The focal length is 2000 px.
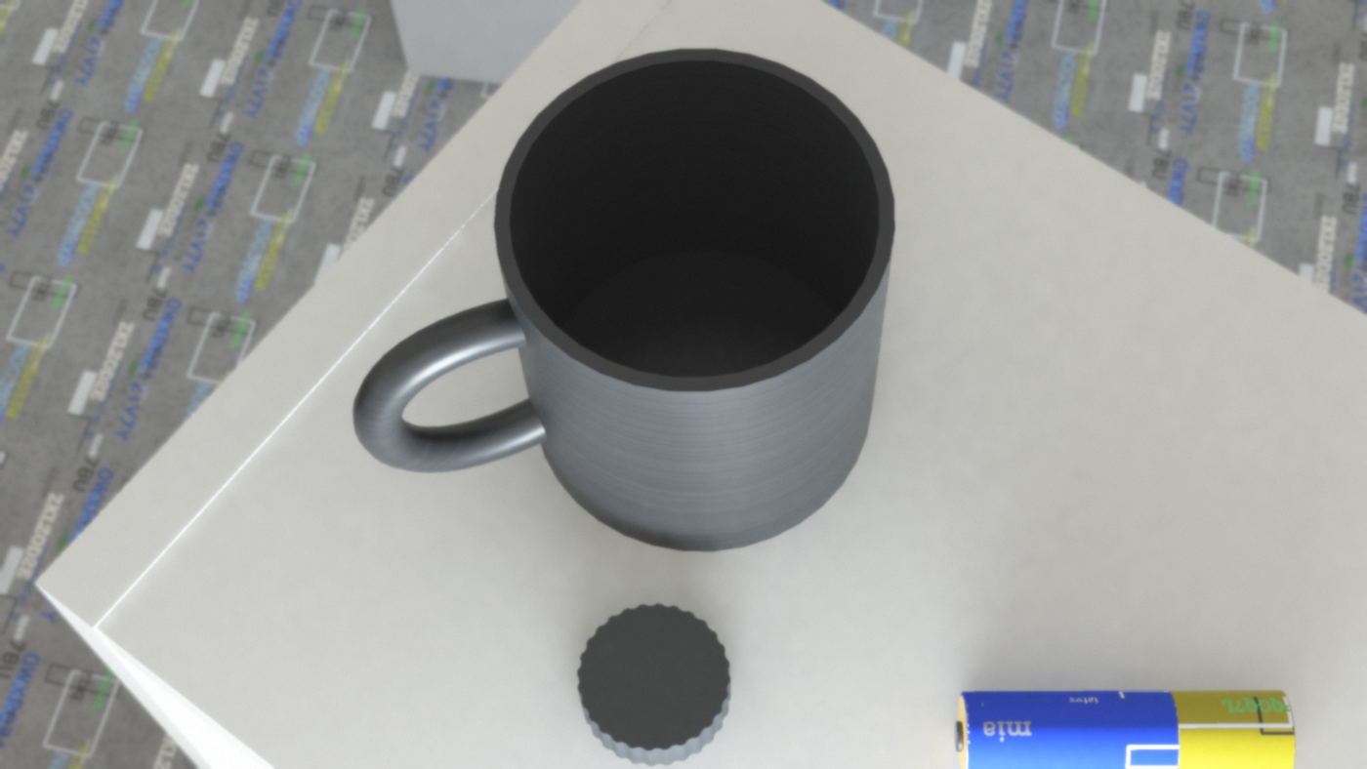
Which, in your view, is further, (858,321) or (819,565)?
(819,565)

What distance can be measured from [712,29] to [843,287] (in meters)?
0.092

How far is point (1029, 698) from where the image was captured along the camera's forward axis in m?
0.403

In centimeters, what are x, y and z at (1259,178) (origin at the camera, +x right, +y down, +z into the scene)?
(60.7, -21.8, 211.4)

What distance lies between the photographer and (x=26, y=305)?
2087 millimetres

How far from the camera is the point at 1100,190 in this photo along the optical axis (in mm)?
475

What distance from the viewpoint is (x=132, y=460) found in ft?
6.576

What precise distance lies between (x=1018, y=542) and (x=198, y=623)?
0.586ft

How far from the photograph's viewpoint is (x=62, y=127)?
218.6 cm

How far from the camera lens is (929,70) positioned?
0.492m

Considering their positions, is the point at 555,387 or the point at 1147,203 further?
the point at 1147,203

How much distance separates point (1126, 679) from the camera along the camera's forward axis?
1.383 ft

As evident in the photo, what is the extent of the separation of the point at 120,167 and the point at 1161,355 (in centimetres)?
186.3

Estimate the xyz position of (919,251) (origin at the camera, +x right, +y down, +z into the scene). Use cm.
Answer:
(5.5, -3.1, 46.9)

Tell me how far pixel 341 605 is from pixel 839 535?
0.358ft

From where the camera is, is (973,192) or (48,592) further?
(973,192)

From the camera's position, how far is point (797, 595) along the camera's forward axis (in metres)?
0.432
